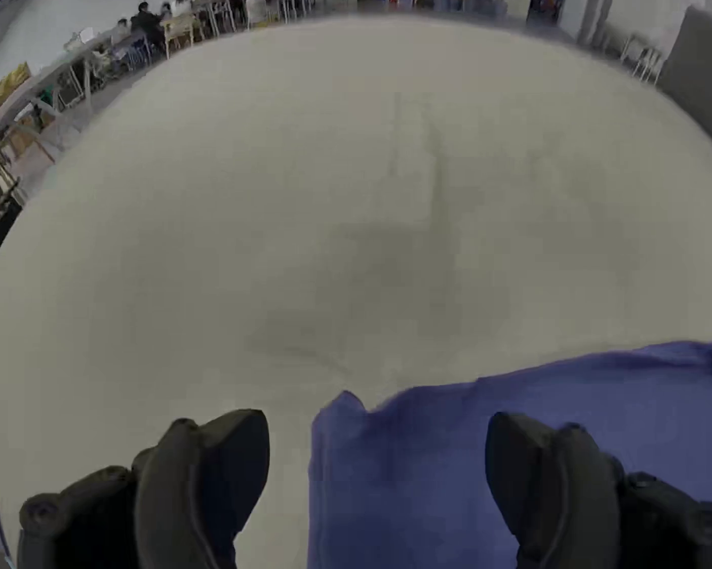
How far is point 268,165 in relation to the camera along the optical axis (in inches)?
10.51

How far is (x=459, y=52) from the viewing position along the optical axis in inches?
15.13

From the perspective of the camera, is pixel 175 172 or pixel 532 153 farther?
pixel 175 172

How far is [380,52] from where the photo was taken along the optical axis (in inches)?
15.22

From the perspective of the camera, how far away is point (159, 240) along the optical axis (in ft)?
0.85

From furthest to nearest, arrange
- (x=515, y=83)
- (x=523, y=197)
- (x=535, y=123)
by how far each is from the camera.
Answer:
(x=515, y=83) → (x=535, y=123) → (x=523, y=197)

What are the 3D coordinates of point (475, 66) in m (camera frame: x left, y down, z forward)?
(-0.187, -0.361, 0.355)

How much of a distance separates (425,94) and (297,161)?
184 millimetres

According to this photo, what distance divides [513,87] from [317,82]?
11.24 inches

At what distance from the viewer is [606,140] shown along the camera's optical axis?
26.8 centimetres

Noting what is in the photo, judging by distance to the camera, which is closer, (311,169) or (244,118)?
(311,169)

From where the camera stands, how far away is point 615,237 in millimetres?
209

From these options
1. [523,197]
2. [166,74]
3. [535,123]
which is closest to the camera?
[523,197]

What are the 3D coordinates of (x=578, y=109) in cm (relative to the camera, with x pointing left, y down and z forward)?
(-33.4, -27.5, 29.8)

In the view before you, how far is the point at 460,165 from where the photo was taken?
0.788ft

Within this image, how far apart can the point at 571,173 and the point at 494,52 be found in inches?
14.28

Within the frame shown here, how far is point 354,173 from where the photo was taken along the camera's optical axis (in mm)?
249

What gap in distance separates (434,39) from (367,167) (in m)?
0.44

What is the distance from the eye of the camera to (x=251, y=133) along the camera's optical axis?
292 mm

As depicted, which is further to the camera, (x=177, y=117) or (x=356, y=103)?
(x=177, y=117)

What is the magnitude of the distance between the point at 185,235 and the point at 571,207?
1.262ft

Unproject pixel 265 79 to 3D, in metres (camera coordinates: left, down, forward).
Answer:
(0.150, -0.323, 0.368)

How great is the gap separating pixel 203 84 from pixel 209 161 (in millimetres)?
296
